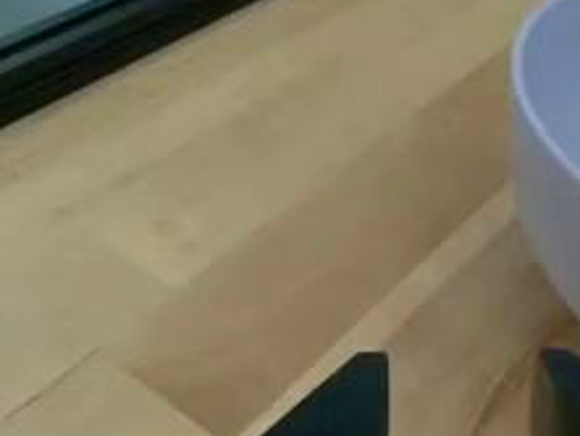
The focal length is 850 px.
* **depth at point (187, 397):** 22.6 cm
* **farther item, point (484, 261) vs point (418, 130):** Point (418, 130)
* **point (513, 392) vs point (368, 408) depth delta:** 14.2 cm
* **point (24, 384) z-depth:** 22.8 cm
